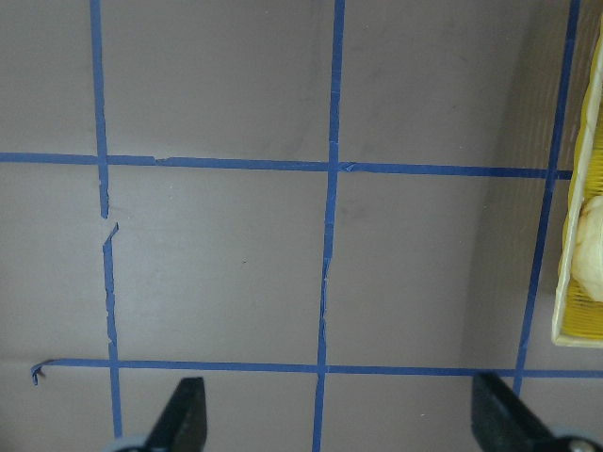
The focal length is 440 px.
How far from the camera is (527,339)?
0.51 metres

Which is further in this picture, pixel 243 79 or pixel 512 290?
pixel 512 290

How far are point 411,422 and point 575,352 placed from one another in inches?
8.28

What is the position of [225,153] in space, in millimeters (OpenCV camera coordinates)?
(-81, -78, 461)

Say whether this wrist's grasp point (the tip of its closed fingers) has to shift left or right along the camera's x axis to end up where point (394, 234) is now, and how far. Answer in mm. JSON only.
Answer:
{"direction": "right", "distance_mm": 88}

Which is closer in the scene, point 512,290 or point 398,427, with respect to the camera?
point 512,290

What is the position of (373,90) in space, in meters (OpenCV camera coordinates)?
(0.073, -0.141, 0.450)

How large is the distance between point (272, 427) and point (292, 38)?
1.454 feet

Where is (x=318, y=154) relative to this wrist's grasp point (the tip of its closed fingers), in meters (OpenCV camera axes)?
(0.005, -0.135, 0.302)

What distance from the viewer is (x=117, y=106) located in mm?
450

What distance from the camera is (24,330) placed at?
1.637ft

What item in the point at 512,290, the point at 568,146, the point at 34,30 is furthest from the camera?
the point at 512,290

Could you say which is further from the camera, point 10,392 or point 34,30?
point 10,392

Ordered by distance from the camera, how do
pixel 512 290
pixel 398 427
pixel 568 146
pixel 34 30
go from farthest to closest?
1. pixel 398 427
2. pixel 512 290
3. pixel 568 146
4. pixel 34 30

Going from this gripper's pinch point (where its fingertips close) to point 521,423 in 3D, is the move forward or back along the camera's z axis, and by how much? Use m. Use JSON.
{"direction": "back", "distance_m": 0.048}

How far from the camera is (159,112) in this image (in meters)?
0.45

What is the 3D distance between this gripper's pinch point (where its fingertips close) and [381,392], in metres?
0.40

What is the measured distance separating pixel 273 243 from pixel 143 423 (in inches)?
10.80

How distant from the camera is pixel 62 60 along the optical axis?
440 millimetres

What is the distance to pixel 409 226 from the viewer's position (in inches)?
18.91

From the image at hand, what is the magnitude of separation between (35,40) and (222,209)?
250mm

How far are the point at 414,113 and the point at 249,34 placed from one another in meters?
0.19

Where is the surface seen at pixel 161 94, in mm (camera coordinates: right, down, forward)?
(-145, -136, 448)

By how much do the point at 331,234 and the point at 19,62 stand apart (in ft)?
1.20

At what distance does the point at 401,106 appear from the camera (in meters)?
0.45

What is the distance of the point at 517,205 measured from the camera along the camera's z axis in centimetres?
47.7

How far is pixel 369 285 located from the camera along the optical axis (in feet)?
1.62
